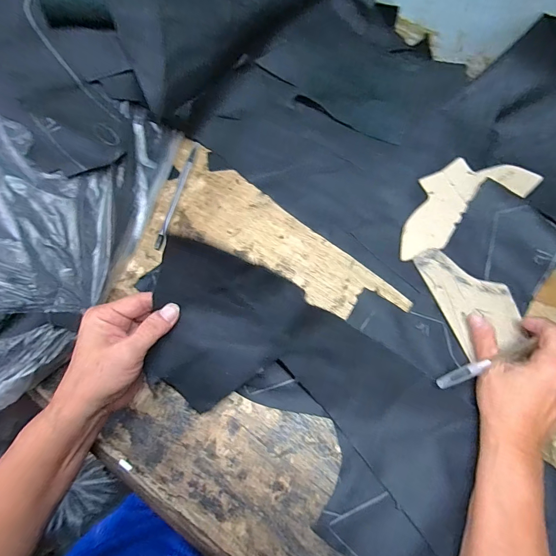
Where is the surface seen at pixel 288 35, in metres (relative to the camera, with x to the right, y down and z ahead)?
(0.014, -0.312, 0.453)

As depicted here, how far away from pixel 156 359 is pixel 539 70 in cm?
51.3

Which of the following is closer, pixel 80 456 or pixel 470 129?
pixel 80 456

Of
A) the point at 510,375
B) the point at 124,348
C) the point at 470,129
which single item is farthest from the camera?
the point at 470,129

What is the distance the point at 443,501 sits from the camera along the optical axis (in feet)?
0.980

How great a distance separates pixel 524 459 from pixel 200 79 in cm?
47.7

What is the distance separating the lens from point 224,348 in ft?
1.014

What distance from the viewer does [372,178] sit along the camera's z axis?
41.6cm

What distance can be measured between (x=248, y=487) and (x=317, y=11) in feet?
1.837

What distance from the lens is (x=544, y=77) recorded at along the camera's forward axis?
39.1cm

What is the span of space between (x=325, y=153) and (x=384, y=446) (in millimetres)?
332

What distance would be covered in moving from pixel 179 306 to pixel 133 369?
0.061 metres

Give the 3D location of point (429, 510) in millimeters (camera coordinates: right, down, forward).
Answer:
(132, 202, 296)

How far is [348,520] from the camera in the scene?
29.6cm

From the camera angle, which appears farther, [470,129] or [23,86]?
[470,129]

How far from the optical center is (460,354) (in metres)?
0.342

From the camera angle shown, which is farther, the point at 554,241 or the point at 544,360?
the point at 554,241

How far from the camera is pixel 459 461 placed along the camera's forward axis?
1.014 ft

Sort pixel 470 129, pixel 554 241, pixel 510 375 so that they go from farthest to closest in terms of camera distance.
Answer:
pixel 470 129
pixel 554 241
pixel 510 375

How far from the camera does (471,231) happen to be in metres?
0.387

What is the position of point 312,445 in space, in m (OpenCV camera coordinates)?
(0.033, 0.155, 0.320)

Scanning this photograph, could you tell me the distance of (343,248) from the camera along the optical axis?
39.4cm

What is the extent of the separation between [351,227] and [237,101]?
213 millimetres
